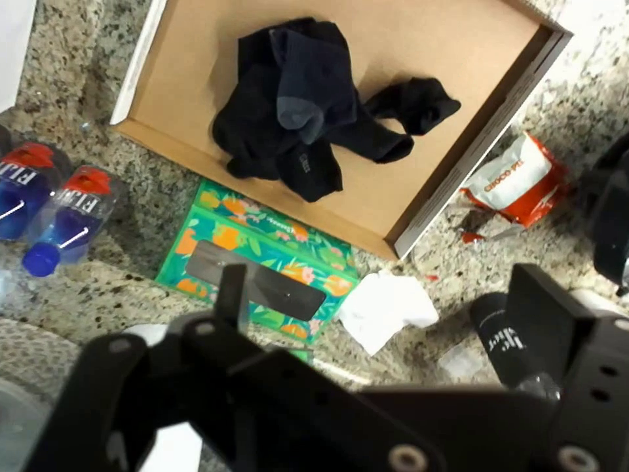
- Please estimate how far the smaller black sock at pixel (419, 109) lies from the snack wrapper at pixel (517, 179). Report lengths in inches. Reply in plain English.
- The Euclidean distance from the smaller black sock at pixel (419, 109) to the snack wrapper at pixel (517, 179) measures 6.6 inches.
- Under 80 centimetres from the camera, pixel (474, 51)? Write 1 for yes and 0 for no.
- 1
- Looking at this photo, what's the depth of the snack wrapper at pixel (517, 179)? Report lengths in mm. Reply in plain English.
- The snack wrapper at pixel (517, 179) sits 611 millimetres from the camera.
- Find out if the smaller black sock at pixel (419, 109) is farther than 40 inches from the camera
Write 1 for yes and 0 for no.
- 0
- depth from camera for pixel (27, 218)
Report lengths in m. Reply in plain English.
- From the viewpoint of this photo, pixel (27, 218) is 0.495 metres away.
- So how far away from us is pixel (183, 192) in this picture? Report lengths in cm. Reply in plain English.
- The depth of pixel (183, 192) is 62.5 centimetres.
